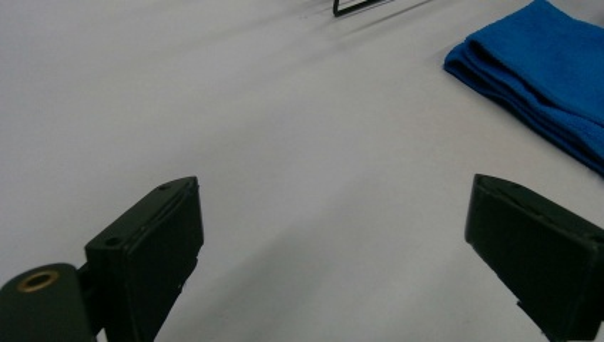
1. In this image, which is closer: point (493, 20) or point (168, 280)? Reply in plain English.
Point (168, 280) is nearer the lens.
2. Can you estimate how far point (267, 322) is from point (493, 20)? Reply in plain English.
Estimated: 32.8 centimeters.
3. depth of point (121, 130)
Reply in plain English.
17.7 centimeters from the camera.
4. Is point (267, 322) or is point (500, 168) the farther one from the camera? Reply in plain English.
Point (500, 168) is further away.
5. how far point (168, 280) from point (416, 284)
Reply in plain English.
approx 11.1 centimeters
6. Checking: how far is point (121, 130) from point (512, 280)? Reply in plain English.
I'd say 19.3 centimeters.
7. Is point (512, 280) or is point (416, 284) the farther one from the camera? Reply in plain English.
Point (416, 284) is further away.
